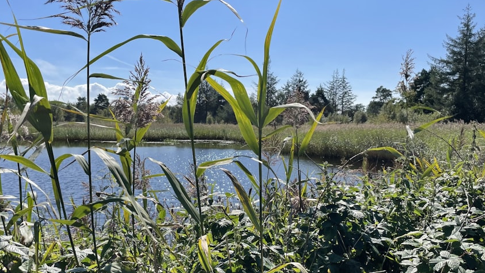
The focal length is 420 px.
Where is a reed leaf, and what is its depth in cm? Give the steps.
Location: (194, 90)
Edge pixels: (189, 137), (216, 41)
Apparent size = √((216 - 189)² + (137 - 41)²) = 100 px
Real size ≈ 45.4 cm
Distance from the camera = focal length × real size / apparent size = 420 × 45.4 / 100 = 190.7 cm
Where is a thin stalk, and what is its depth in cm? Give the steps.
Location: (90, 150)
Edge pixels: (90, 11), (99, 272)
Apparent size = √((99 - 90)² + (272 - 11)²) = 261 px
Real size ≈ 110.1 cm
Distance from the camera = focal length × real size / apparent size = 420 × 110.1 / 261 = 177.2 cm
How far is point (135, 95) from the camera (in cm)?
227.2
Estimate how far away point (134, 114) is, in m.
2.177
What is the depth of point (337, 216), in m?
2.223
